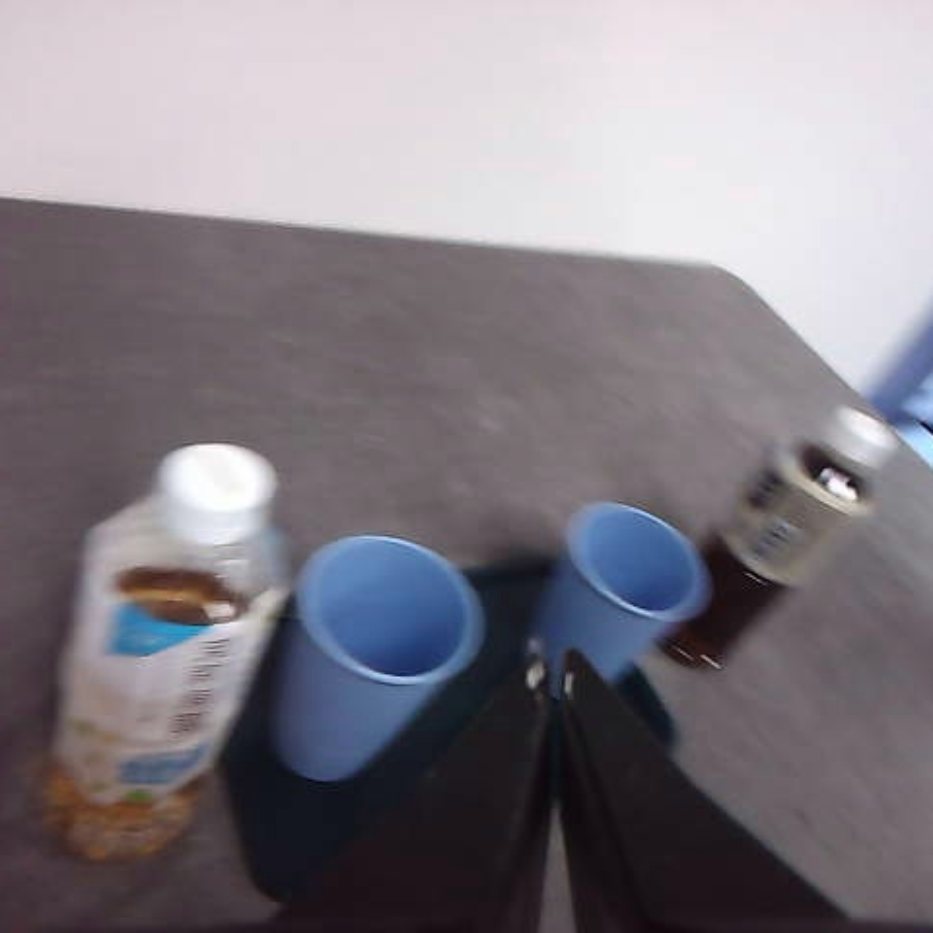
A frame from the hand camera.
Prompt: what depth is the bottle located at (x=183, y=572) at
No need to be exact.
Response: 29cm

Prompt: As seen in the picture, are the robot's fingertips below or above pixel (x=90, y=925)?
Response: Above

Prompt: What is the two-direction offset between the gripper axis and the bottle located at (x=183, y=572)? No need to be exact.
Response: Left 12cm, down 6cm

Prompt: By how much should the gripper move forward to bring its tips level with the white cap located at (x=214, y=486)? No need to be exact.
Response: 16cm

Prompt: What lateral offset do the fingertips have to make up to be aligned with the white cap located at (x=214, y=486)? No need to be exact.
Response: Left 11cm

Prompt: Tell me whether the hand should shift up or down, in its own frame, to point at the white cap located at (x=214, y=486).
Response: Down

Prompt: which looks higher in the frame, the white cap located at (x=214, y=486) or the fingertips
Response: The white cap located at (x=214, y=486)

